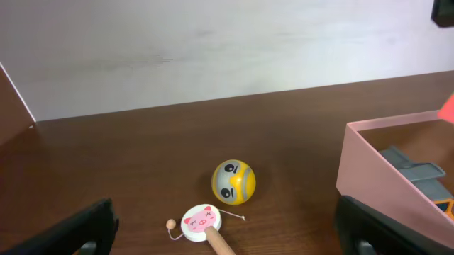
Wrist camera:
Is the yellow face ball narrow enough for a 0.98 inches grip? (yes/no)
No.
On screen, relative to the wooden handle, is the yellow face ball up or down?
Up.
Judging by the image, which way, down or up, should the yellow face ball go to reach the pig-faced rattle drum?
Down.
